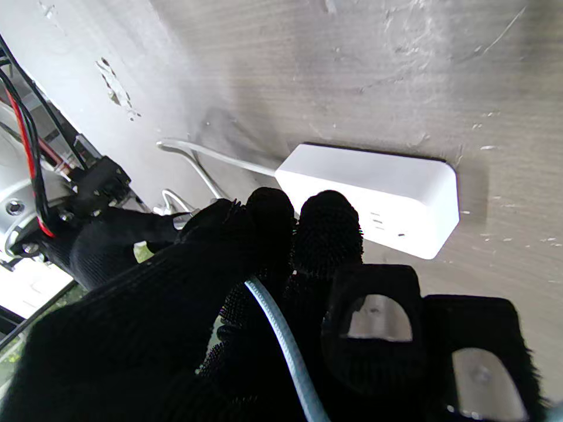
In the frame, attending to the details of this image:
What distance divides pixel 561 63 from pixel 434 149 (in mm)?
62

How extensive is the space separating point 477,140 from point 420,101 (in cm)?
3.2

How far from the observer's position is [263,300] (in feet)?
0.281

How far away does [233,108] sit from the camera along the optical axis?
0.866 ft

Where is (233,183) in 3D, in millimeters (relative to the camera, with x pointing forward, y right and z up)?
(387, -56, 32)

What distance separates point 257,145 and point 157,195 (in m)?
0.477

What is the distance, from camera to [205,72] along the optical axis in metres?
0.255

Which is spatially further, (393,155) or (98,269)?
(98,269)

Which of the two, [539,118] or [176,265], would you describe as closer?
[176,265]

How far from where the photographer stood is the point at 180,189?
54.0 cm

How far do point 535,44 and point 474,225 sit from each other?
3.93 inches

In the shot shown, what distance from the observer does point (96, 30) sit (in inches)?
13.07

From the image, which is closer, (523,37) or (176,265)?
(176,265)

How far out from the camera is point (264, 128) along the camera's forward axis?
0.836ft

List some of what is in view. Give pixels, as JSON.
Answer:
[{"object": "cable", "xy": [284, 345]}]

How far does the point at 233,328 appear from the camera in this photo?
93mm

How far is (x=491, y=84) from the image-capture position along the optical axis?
0.392 feet

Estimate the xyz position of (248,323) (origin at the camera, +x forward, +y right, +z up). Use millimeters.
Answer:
(92, -9, -32)
